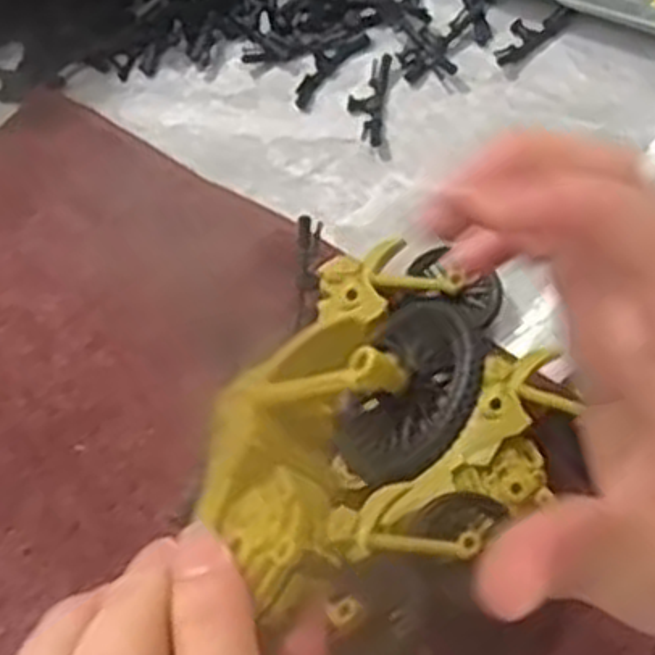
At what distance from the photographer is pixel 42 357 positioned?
450 mm

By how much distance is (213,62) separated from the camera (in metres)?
0.52

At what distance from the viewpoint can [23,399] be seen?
442 millimetres

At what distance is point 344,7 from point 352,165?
3.11 inches

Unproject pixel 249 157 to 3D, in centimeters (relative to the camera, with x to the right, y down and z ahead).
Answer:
(-3.4, -7.5, 49.7)

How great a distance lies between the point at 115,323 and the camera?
456mm

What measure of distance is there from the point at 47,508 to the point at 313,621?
0.705 ft

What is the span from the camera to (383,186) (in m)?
0.49

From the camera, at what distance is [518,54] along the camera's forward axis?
0.51m

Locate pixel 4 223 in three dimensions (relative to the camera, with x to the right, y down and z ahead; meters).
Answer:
(-0.131, -0.043, 0.470)

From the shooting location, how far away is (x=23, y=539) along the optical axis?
41.7cm

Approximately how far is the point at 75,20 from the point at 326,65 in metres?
0.12

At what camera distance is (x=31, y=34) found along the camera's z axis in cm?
52.2

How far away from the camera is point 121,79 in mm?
517

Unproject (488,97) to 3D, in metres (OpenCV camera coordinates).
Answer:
(0.072, -0.103, 0.503)

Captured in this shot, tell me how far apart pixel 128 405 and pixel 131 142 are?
0.12 metres

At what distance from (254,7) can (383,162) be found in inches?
3.89
